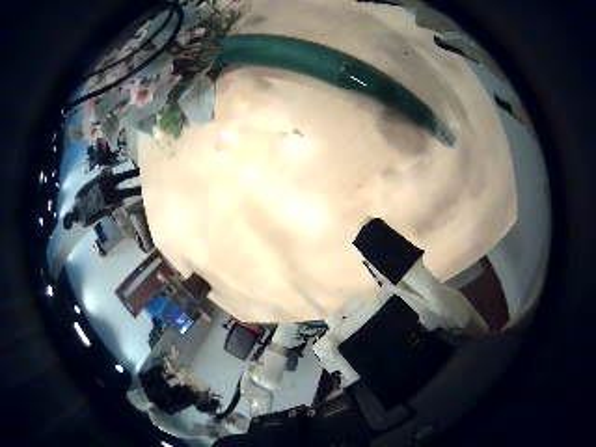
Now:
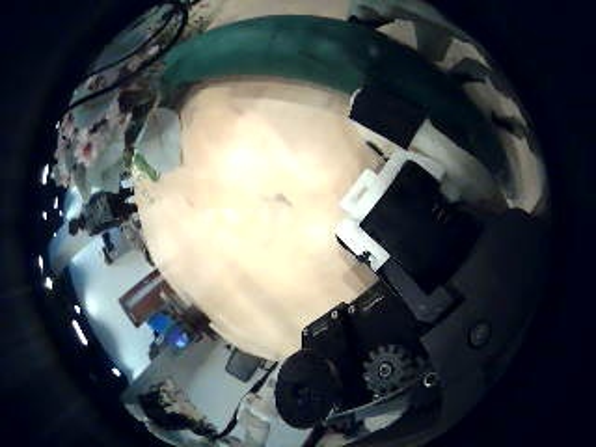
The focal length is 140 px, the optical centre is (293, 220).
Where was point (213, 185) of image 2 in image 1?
[242, 131]
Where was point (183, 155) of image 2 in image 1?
[214, 112]
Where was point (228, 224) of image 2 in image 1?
[250, 160]
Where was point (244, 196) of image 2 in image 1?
[268, 136]
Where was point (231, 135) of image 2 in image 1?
[262, 98]
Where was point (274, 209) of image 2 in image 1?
[289, 140]
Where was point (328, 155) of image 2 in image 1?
[321, 109]
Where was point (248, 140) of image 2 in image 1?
[274, 101]
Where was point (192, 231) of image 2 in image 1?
[212, 177]
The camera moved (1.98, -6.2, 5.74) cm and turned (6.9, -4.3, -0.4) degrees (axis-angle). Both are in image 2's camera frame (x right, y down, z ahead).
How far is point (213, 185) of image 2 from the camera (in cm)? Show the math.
In image 1: (242, 131)
Lens distortion: too large to triangulate
Depth: about 11.3 cm
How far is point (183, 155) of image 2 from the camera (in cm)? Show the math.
In image 1: (214, 112)
Lens distortion: too large to triangulate
Depth: about 11.5 cm
